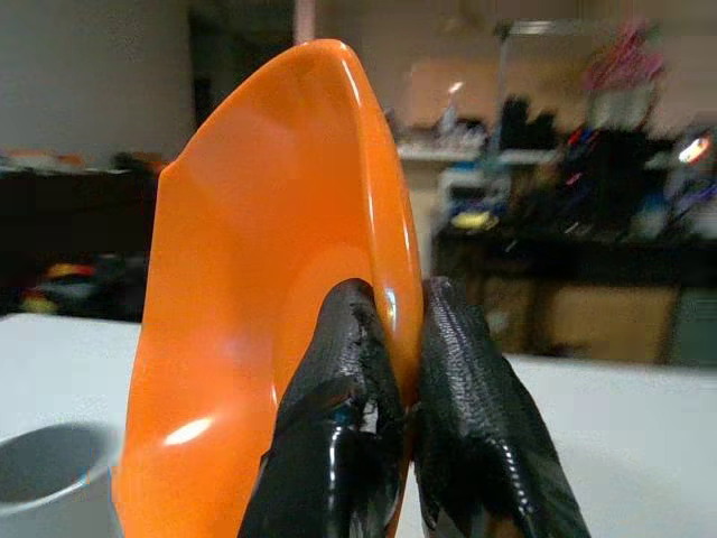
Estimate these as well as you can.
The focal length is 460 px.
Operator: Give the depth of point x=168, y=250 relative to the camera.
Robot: 20.9 cm
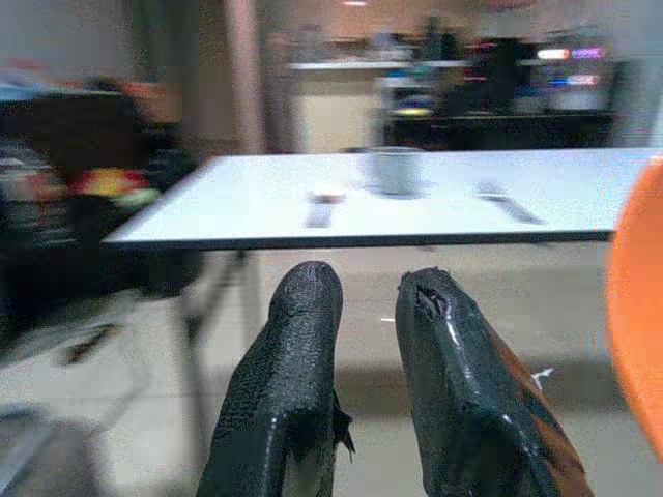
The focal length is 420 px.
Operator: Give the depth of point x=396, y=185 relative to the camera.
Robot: 79.2 cm
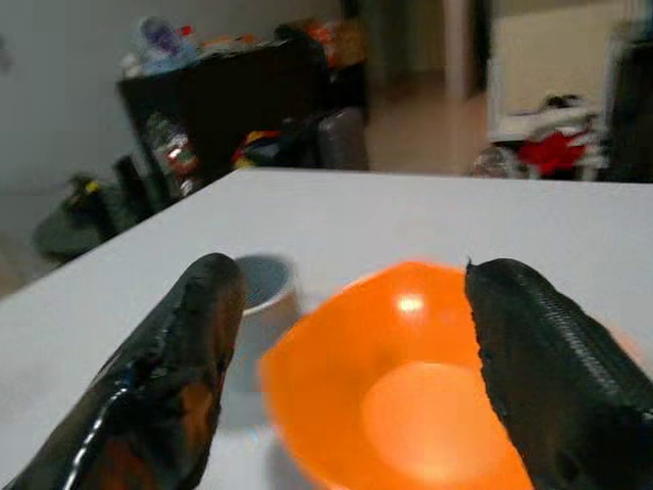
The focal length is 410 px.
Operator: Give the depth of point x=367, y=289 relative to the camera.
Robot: 33.0 cm
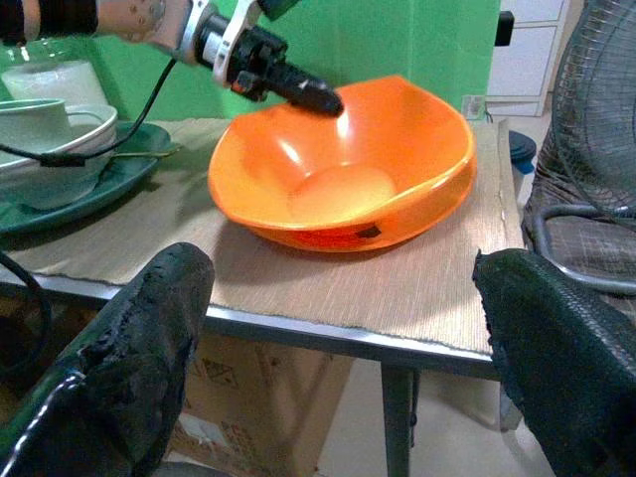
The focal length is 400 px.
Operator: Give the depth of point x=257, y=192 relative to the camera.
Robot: 34.3 cm
